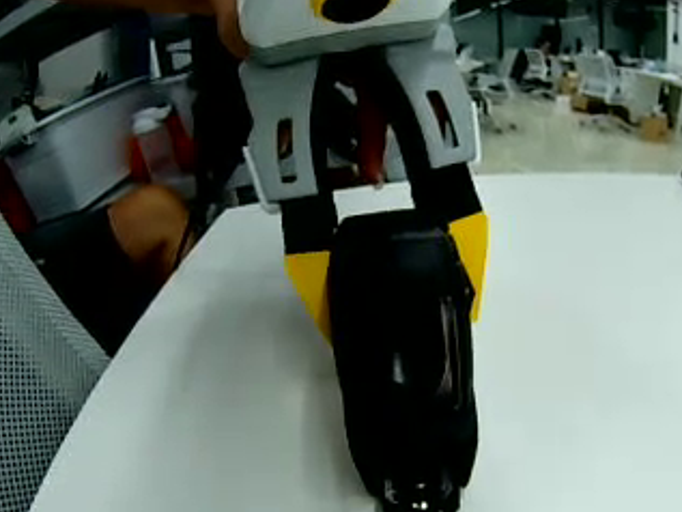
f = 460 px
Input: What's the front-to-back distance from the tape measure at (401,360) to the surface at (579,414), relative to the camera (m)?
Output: 0.032 m.
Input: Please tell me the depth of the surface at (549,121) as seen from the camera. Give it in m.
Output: 3.848 m.
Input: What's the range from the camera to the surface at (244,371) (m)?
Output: 0.234 m.
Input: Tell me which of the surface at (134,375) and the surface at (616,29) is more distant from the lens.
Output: The surface at (616,29).
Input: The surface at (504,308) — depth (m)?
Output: 0.245 m.
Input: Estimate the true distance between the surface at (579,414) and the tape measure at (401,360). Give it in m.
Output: 0.095 m.
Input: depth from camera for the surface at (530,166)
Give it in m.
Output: 2.729 m.
